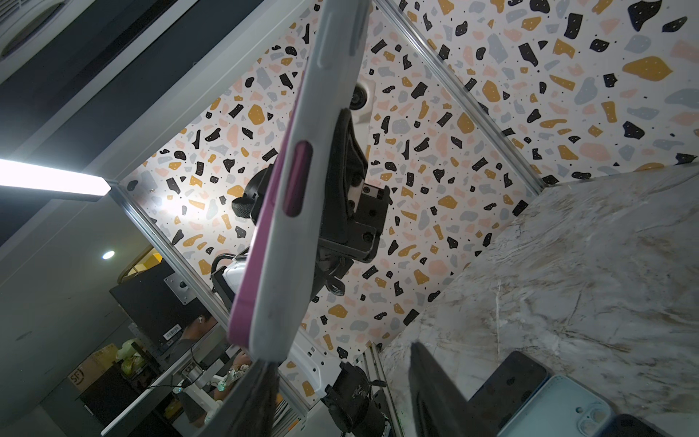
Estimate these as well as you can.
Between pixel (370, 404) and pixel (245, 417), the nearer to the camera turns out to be pixel (245, 417).
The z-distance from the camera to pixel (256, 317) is 3 in.
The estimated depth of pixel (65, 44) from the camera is 61 in.
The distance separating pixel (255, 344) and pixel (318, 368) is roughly 18 in.
